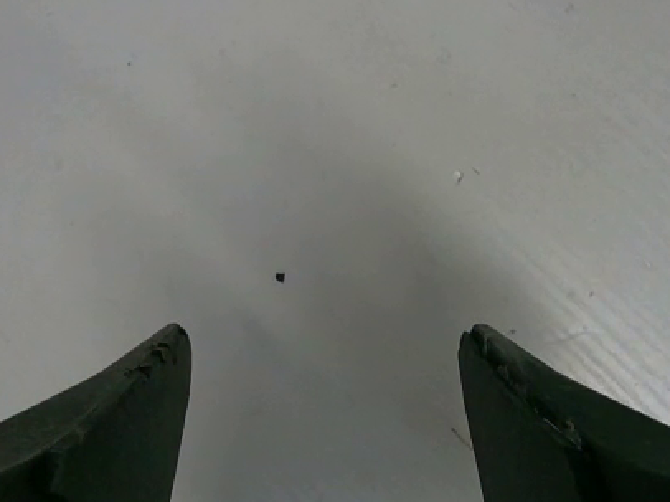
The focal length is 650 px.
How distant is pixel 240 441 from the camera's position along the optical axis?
0.21m

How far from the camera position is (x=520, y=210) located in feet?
0.67

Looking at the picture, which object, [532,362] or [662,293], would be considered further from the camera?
[662,293]

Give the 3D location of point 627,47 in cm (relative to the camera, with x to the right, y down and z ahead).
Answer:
(9.3, -6.5, 20.3)

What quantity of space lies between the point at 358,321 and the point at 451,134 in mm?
68

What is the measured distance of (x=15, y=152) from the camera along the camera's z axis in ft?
0.80

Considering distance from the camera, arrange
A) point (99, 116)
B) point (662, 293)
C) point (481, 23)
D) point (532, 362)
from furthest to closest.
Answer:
1. point (99, 116)
2. point (481, 23)
3. point (662, 293)
4. point (532, 362)

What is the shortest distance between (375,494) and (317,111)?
12.7 cm

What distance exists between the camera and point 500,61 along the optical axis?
0.21 m

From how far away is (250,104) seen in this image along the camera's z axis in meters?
0.23

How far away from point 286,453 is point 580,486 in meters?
0.14

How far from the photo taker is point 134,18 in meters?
0.24

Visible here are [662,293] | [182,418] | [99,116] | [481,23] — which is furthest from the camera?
[99,116]

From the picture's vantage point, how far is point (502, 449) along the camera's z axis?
0.375ft

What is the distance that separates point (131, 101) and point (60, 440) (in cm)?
17.9

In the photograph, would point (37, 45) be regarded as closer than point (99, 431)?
No

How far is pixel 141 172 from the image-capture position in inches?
9.15

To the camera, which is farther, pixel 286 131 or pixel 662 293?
pixel 286 131

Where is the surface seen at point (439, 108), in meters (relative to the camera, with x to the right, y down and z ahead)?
(0.034, -0.047, 0.213)

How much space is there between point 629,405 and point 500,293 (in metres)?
0.05

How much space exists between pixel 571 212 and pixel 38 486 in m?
0.17

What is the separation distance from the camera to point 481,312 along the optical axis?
203mm

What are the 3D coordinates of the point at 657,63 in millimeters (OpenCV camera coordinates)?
(101, -59, 200)
